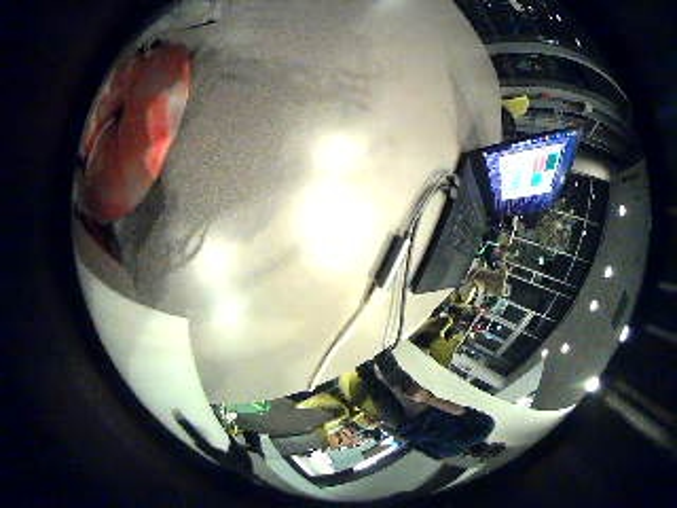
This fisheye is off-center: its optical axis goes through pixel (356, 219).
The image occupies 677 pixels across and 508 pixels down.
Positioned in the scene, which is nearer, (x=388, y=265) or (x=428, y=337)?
(x=388, y=265)

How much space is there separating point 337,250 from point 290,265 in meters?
0.042

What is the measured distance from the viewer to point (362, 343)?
0.673ft

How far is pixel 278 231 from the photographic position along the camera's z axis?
0.104 metres

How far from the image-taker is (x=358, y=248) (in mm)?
151

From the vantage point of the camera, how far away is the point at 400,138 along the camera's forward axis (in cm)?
15.2

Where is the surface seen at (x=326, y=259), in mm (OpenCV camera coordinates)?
(-28, 40, 133)

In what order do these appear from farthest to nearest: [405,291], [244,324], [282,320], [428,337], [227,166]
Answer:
[428,337] → [405,291] → [282,320] → [244,324] → [227,166]

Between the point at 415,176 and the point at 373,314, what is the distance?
0.190 meters

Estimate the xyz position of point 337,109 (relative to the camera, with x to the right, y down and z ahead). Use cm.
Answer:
(-1.6, -7.8, 10.7)

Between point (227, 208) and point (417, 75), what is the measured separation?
0.233m

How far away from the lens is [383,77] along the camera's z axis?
0.400 ft

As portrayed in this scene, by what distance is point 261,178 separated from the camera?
0.090 m

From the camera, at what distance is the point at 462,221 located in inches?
10.47

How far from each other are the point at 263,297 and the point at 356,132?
0.153 metres

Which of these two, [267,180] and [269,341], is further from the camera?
[269,341]

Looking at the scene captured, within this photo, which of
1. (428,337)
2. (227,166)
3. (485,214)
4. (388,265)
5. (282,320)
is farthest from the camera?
(428,337)

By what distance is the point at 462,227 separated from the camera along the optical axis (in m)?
0.274

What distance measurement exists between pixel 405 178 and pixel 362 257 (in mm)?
95

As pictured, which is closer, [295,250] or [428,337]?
[295,250]

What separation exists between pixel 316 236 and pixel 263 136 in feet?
0.264

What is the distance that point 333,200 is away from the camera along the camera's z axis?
0.124m

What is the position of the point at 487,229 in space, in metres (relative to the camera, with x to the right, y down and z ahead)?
(0.469, 0.063, 0.476)
